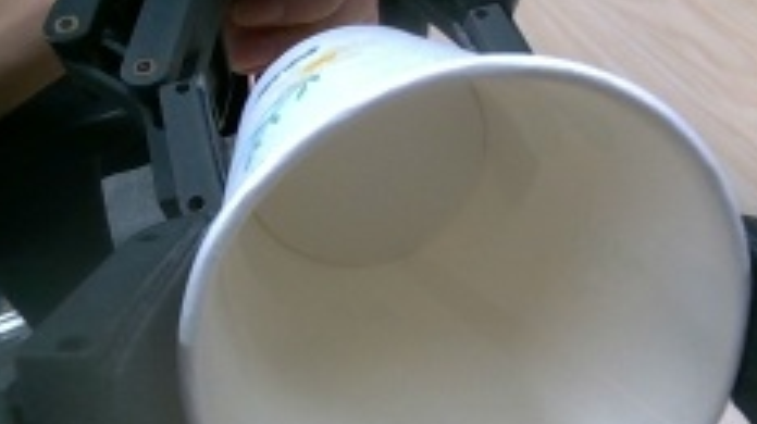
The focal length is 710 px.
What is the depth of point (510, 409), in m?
0.114
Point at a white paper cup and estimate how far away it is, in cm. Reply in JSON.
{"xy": [464, 318], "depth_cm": 13.3}
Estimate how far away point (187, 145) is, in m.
0.131
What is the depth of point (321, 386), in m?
0.117
